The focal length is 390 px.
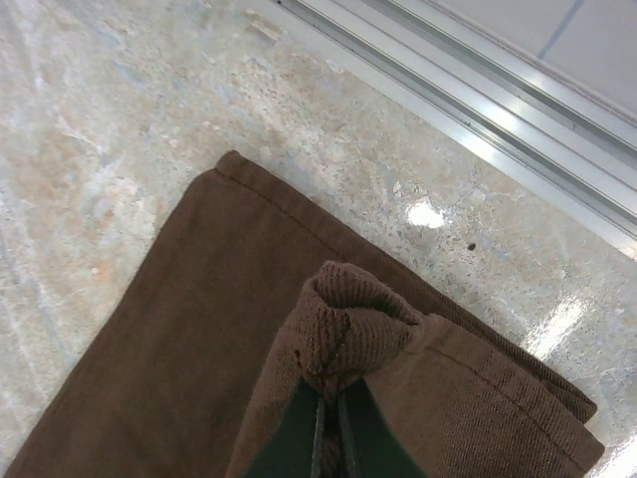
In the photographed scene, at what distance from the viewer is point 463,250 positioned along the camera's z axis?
7.43 inches

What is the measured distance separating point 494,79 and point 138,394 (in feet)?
0.837

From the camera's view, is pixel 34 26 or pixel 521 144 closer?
pixel 521 144

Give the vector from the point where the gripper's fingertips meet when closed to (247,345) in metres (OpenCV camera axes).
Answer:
(-0.041, 0.020, 0.110)

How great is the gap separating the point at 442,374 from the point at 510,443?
39 millimetres

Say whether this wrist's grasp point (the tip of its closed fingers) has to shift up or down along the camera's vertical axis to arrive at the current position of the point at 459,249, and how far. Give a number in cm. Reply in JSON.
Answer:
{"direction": "up", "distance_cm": 3.0}

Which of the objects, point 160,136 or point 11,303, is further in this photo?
point 11,303

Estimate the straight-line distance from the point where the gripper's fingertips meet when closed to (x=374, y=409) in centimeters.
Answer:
2.8

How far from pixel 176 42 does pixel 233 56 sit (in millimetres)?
38

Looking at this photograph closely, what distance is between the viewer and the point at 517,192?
184 millimetres

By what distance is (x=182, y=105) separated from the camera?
22.6cm

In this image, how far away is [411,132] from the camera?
195mm

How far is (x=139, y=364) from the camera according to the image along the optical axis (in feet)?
0.729

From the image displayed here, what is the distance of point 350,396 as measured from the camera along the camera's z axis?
0.239 ft

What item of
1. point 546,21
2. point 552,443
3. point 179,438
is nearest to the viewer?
point 552,443

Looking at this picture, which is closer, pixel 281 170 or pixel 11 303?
pixel 281 170

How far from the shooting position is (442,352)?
0.178 m

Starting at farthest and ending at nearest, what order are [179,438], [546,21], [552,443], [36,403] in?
1. [36,403]
2. [179,438]
3. [546,21]
4. [552,443]

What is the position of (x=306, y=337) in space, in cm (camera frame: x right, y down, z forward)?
(-0.4, 2.2, 8.9)

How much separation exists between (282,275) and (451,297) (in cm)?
8.5

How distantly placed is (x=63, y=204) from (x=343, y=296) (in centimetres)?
22.9

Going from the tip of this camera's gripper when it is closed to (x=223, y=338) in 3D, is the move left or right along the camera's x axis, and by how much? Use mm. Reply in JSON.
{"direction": "left", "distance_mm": 55}

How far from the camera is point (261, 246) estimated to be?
20.6 cm

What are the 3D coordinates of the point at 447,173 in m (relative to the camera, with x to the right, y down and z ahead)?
(0.061, -0.032, 0.191)

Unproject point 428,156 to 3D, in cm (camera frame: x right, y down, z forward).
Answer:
(5.2, -4.1, 19.3)

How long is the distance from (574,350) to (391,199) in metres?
0.109

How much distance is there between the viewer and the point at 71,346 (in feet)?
0.792
